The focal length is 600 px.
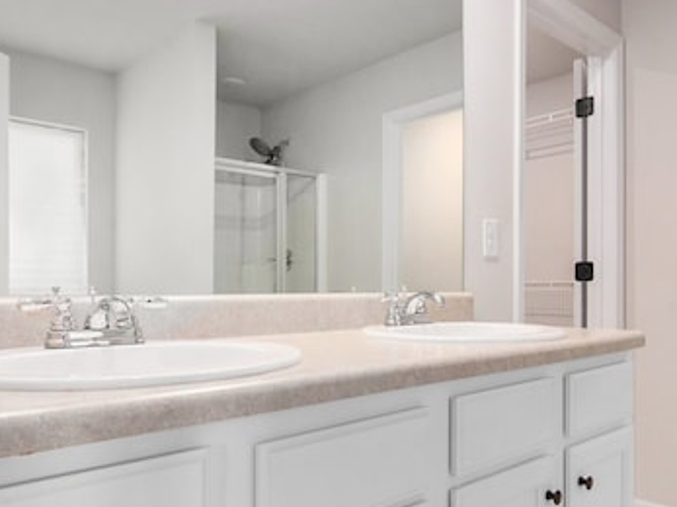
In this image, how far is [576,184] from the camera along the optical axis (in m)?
2.66

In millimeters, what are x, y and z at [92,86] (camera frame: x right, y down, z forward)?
(-473, -321, 1258)

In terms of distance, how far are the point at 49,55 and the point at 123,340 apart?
0.55 meters

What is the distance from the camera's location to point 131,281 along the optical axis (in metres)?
1.27

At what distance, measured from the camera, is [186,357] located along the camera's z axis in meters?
1.15

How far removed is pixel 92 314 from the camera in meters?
1.17

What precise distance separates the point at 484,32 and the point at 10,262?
1.53 meters

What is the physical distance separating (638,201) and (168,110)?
2.03 m

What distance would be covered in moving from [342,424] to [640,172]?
7.25 ft

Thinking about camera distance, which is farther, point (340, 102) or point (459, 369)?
point (340, 102)

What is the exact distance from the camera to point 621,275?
2514 millimetres

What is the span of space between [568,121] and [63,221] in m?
3.16

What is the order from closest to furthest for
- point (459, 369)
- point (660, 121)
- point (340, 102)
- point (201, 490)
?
1. point (201, 490)
2. point (459, 369)
3. point (340, 102)
4. point (660, 121)

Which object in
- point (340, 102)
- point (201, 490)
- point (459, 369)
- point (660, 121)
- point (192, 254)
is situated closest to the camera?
point (201, 490)

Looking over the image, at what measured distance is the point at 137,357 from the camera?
1.11 metres

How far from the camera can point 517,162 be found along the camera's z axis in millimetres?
2048

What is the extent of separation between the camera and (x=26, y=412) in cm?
58

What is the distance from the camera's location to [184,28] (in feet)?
4.52

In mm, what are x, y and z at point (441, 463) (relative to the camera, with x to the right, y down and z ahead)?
(175, 354, 974)

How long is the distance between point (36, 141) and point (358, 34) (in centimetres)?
90

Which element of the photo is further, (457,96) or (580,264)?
(580,264)

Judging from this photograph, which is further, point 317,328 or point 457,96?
point 457,96

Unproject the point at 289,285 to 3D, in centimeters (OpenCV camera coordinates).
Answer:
(-12, 9, 154)
